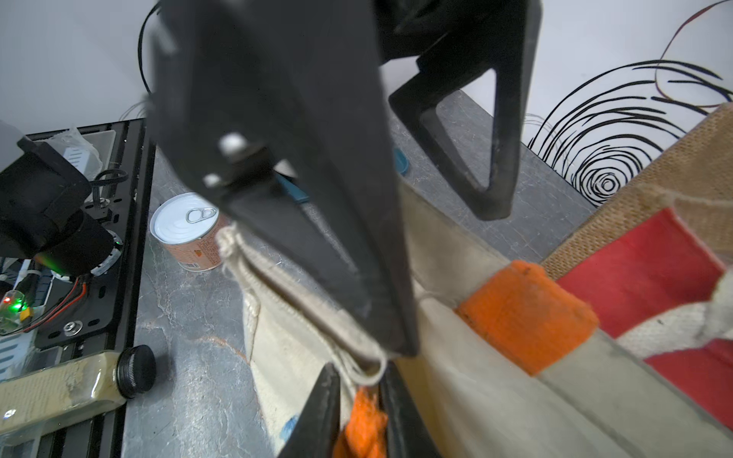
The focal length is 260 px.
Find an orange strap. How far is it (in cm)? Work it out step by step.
Location: (525, 315)
Endpoints: (500, 351), (555, 283)
Span in the image = √((555 - 500)² + (351 - 283)²) = 87 px
Real span ≈ 3.1 cm
Distance = focal length · real span / span in the image = 260 · 3.1 / 87 = 9.3 cm
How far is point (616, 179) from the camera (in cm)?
45.1
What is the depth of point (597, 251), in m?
0.143
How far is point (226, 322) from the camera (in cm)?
30.3
